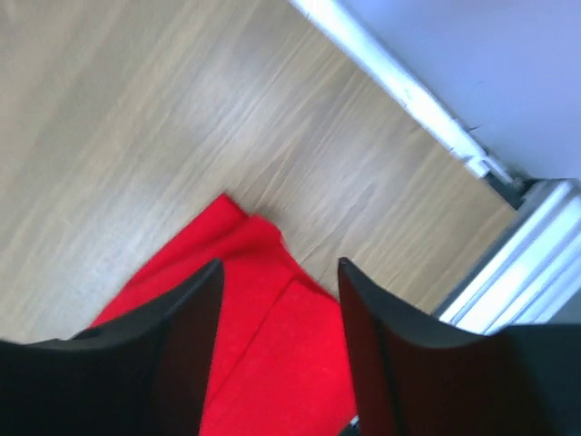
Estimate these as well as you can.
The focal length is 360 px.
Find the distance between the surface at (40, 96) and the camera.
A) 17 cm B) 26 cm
B
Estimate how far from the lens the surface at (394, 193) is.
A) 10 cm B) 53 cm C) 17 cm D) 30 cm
D
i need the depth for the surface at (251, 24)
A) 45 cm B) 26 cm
B
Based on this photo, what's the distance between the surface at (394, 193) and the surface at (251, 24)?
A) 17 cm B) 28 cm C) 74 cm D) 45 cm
A
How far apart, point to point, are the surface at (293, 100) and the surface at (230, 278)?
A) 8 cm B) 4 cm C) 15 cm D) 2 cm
C
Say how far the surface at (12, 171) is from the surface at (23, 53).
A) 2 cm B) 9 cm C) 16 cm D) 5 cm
B
